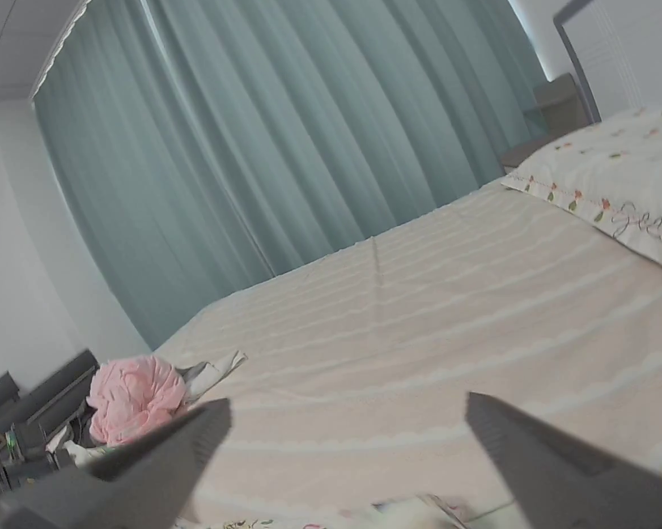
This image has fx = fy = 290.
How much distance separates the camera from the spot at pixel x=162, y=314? About 2.13 m.
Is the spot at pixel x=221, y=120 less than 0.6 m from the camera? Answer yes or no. no
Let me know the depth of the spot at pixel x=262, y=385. Looks like 0.48 m.
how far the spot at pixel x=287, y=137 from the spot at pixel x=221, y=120 About 0.40 m apart.
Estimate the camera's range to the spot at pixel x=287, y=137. Roughly 1.36 m from the viewpoint.
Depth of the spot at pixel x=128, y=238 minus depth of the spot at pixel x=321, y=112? It's 0.67 m farther away.
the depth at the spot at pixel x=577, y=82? Roughly 0.71 m from the viewpoint.
